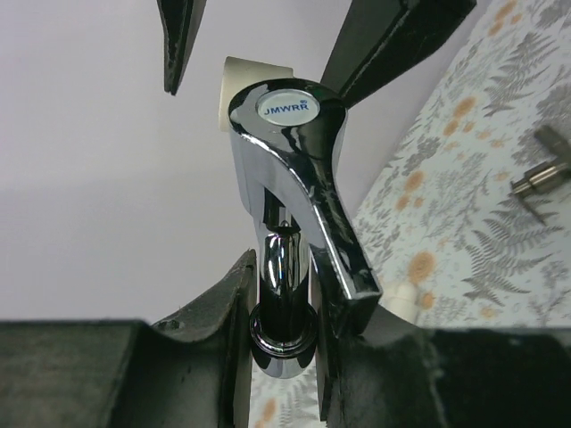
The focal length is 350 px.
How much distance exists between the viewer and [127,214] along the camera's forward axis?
23.39 inches

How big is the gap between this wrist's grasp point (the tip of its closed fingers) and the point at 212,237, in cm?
51.4

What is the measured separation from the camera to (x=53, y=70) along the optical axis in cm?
52.2

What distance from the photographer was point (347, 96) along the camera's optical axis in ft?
0.488

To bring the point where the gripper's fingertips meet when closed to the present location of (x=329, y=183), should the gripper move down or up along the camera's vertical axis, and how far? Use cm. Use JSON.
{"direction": "up", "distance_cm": 2.7}

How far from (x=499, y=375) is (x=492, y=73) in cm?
65.8

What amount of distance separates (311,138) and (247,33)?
23.02 inches

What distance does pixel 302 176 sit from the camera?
79mm

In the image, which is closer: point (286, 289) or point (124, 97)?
point (286, 289)

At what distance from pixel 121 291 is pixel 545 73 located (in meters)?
0.736

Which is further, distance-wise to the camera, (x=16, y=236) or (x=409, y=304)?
(x=16, y=236)

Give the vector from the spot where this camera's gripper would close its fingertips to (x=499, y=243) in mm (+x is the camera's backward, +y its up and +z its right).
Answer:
(-243, -13, 238)

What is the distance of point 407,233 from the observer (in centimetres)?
53.5

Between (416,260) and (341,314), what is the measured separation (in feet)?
1.496

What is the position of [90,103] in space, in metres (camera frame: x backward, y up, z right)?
(-0.544, 0.175, -0.315)

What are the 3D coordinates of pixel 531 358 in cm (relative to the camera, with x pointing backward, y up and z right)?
(-3.2, -1.3, 2.2)

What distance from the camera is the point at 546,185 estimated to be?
36.1cm

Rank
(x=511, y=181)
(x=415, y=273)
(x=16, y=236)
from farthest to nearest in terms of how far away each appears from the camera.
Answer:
(x=16, y=236)
(x=415, y=273)
(x=511, y=181)

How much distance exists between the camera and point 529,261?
353 mm

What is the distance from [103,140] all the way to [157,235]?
0.180 meters

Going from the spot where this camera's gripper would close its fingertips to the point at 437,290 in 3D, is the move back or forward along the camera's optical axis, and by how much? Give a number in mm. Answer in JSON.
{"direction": "forward", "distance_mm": 283}

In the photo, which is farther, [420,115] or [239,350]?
[420,115]

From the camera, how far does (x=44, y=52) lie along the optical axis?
20.25 inches

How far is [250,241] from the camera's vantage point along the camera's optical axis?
0.664 metres

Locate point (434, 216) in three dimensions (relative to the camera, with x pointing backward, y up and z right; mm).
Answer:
(-504, -2, 208)

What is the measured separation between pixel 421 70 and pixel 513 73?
0.648ft

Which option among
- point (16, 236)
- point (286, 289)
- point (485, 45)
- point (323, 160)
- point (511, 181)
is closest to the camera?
point (323, 160)
